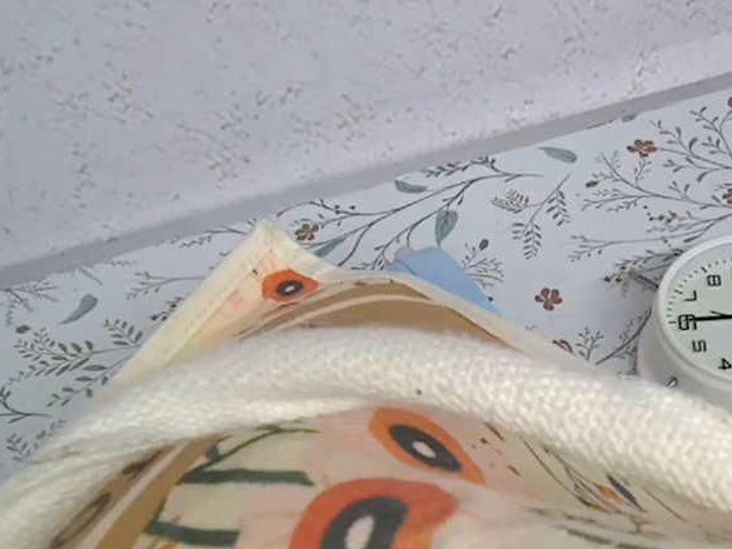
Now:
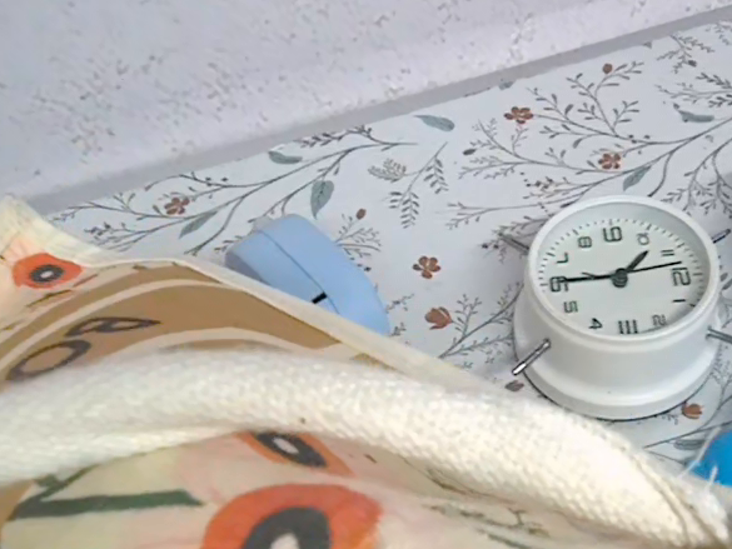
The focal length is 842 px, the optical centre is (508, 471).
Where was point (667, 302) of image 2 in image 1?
out of view
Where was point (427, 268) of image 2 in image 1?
[549, 300]
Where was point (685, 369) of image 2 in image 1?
out of view
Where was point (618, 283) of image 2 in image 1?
out of view
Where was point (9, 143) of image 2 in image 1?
[155, 169]
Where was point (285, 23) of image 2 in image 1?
[418, 56]
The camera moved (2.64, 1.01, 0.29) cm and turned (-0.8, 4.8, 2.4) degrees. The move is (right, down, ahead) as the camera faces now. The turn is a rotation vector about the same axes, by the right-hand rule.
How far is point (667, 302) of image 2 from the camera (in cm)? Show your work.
Match in image 1: out of view, so can't triangulate
Estimated depth ≈ 43.2 cm
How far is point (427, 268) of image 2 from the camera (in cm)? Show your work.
Match in image 1: (549, 300)
Lens distortion: small, but non-square pixels can throw off triangulation
Estimated depth ≈ 50.2 cm
